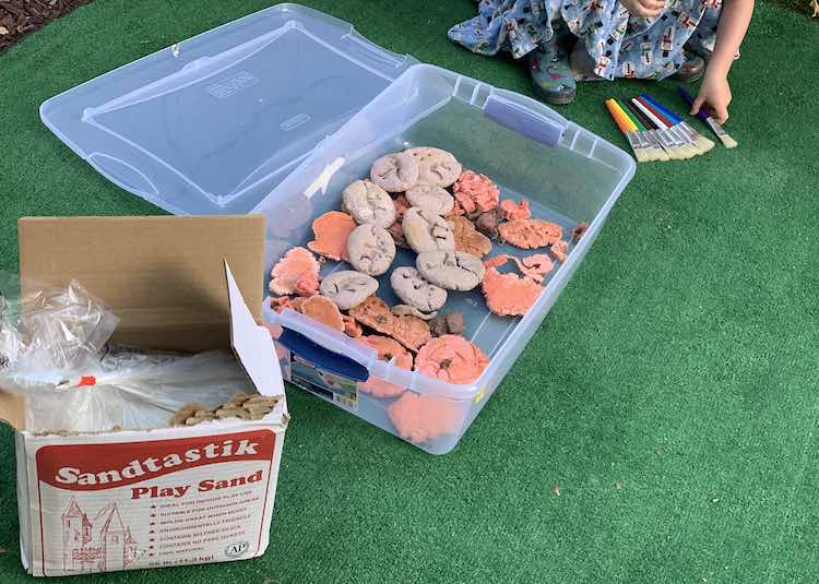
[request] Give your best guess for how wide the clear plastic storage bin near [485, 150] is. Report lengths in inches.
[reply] The clear plastic storage bin near [485, 150]: about 19.1 in.
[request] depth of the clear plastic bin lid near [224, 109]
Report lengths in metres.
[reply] Approximately 2.446 m.
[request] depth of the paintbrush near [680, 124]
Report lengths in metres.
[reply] 2.585 m or so.
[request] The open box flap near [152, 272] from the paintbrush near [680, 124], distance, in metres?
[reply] Somewhere around 1.250 m.
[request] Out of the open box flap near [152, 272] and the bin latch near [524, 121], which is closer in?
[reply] That's the open box flap.
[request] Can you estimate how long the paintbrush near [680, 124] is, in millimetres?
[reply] Maybe 173 mm.
